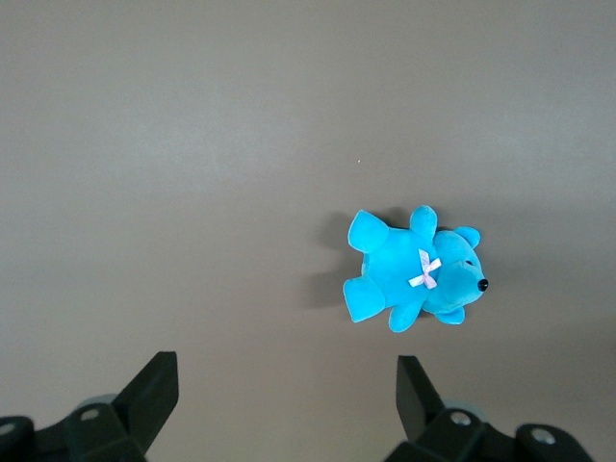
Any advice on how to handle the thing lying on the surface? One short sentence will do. Squeeze it gently around the middle of its body, since it looks soft and easily squashed.
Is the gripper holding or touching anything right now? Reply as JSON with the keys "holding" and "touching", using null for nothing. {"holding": null, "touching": null}
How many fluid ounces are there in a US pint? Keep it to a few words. 16 US fluid ounces
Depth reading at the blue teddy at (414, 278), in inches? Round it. Approx. 20 inches
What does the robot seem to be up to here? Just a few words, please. Probably picking up a plush toy
